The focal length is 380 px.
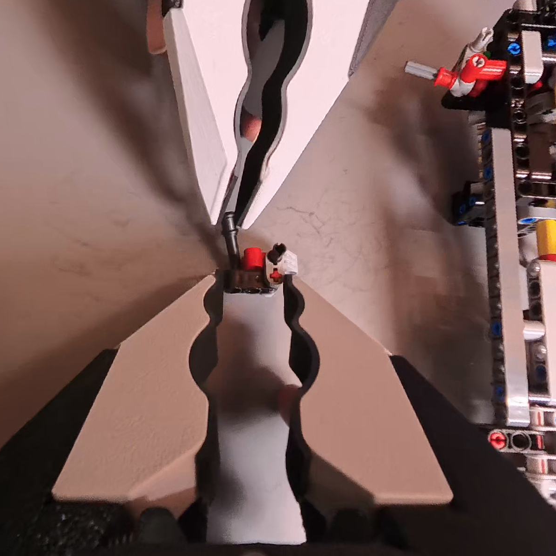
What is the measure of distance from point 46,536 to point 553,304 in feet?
0.555

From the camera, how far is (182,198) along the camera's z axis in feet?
0.545

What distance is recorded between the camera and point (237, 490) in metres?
0.134

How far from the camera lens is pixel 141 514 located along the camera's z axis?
0.059 m

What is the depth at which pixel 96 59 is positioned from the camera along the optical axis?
0.176 m

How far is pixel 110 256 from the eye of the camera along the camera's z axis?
149 millimetres

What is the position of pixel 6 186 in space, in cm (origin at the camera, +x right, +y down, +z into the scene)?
(-10.7, -3.5, 14.6)

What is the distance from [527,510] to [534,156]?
0.484 ft

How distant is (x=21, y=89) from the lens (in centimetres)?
16.1

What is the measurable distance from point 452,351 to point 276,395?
8.9 cm

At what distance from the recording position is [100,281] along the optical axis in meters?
0.144

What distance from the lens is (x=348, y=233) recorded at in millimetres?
185

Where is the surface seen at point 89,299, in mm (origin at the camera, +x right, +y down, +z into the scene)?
(-74, 9, 141)

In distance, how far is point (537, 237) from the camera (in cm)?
17.7

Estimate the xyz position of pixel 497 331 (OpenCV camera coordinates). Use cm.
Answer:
(8.1, 2.1, 14.5)
